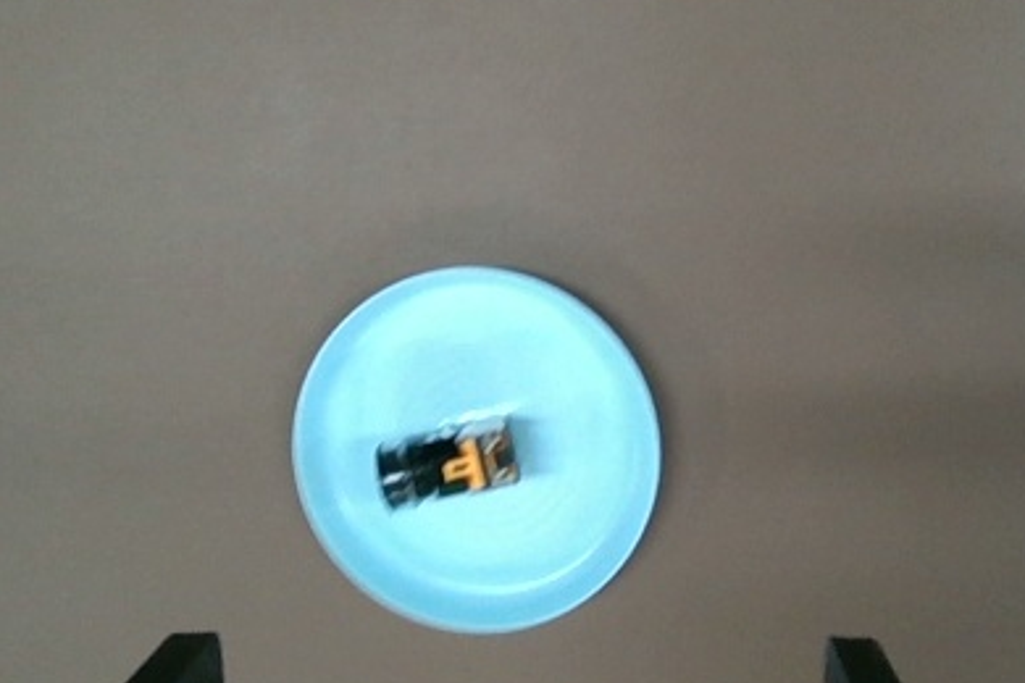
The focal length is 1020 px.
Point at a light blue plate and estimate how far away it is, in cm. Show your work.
Position in the image: (461, 342)
Opposite edges: (293, 450), (658, 450)
Span in the image = 658 − 293 = 365 px
True span ≈ 18.5 cm
Distance = focal length × true span / span in the image = 1020 × 18.5 / 365 = 51.7 cm
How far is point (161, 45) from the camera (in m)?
0.520
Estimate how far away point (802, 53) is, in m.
0.483
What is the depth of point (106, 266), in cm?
53.8
